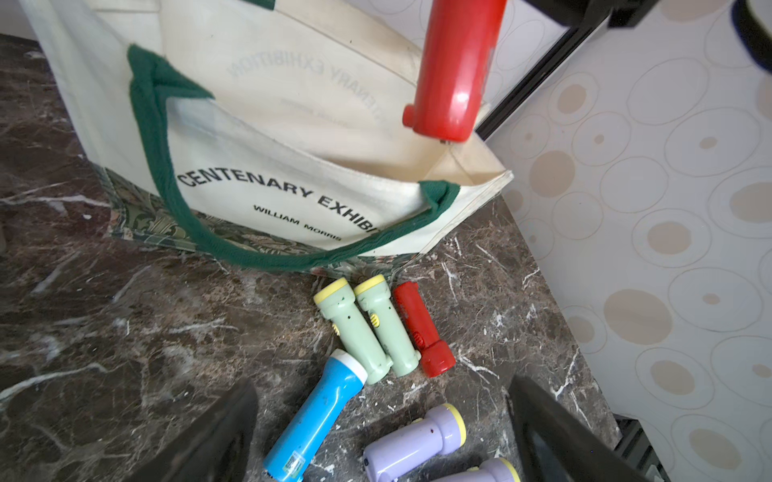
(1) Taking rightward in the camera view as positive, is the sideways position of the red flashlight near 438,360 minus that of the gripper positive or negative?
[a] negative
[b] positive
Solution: b
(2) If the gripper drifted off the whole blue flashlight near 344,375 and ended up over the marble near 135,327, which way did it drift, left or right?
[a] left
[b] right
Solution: a
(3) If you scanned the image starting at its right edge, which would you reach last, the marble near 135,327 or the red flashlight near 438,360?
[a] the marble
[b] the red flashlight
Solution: a
